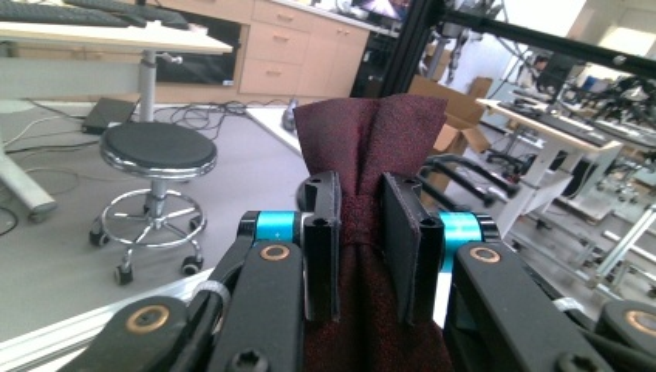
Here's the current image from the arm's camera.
Question: What's the range from the camera to the spot at column 245, row 129 in m? Digits only.
Answer: 2.32

Question: Is the gap between the camera and the spot at column 344, row 112 smaller than 0.055 meters?
Answer: No

Question: Along the viewing direction, how far away is the spot at column 273, row 76 in m? Digits only.
Answer: 2.78

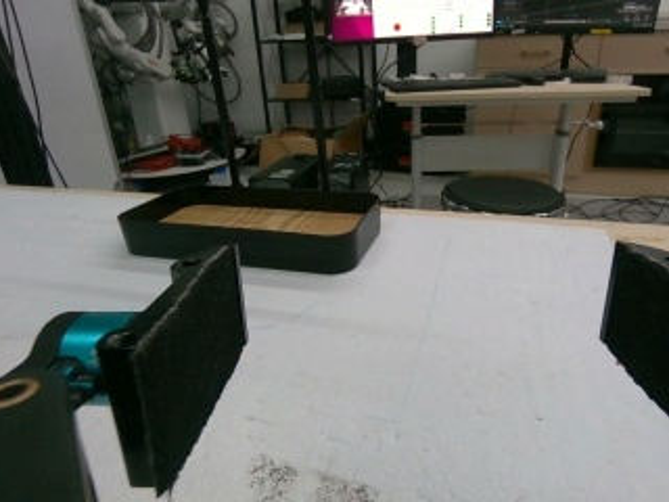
Question: What's the range from the camera to the spot at column 72, row 118 in m? Digits only.
Answer: 1.76

Question: Is the gap between the camera and the spot at column 180, row 216 smaller than 0.23 meters?
Answer: No

Question: Along the viewing direction, how far away is the spot at column 130, row 53 in m? Digits only.
Answer: 2.31

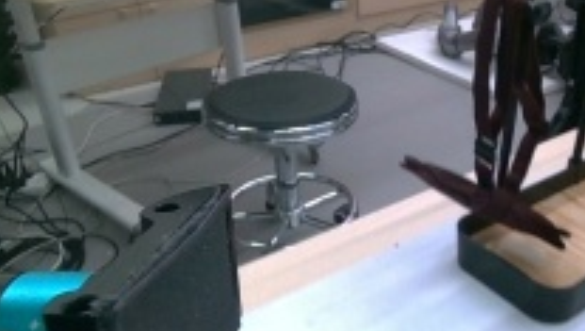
Question: What's the range from the camera to the spot at column 397, row 190 in m? Digits only.
Answer: 1.72

Question: Is the gap between the camera and the spot at column 385, row 66 smaller than 2 meters?
Answer: No

Question: Along the viewing direction, how far away is the spot at column 187, row 69 in m? Digits only.
Answer: 2.58

